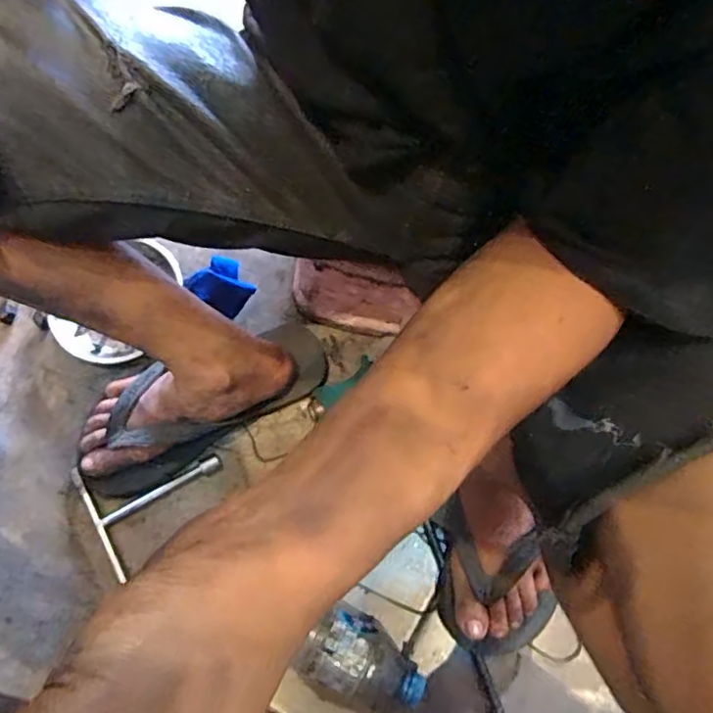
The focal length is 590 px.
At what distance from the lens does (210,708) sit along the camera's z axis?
0.157m

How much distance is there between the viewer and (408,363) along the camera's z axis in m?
0.254

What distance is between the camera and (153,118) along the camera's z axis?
0.368 metres

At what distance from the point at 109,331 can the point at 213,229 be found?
0.144 meters

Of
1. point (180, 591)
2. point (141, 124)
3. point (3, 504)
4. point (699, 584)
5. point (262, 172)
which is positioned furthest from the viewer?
point (3, 504)

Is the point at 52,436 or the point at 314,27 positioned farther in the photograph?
the point at 52,436

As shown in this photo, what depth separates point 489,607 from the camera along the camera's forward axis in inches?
22.14

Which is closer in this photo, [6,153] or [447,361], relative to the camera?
[447,361]

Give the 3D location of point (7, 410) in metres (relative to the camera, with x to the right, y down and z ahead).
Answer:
(-0.394, 0.061, 0.665)

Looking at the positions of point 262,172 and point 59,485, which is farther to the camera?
point 59,485

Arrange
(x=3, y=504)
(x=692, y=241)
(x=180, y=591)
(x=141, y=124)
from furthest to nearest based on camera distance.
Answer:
(x=3, y=504) > (x=141, y=124) > (x=692, y=241) > (x=180, y=591)

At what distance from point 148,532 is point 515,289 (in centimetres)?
50.6

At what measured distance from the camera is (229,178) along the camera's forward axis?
0.401 meters

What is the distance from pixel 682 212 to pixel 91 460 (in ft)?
1.861

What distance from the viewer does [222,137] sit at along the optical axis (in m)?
0.383

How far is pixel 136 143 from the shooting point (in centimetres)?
37.0

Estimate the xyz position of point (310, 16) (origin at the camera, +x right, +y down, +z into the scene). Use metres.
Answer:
(-0.026, -0.193, 0.334)

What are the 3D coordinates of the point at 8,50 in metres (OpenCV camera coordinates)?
(-0.195, -0.172, 0.330)

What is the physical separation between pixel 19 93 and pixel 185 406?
12.53 inches

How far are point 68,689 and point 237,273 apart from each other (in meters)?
0.568

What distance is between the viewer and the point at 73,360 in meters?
0.677

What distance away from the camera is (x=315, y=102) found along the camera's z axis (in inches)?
14.40

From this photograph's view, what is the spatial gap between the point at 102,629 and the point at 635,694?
0.242 m
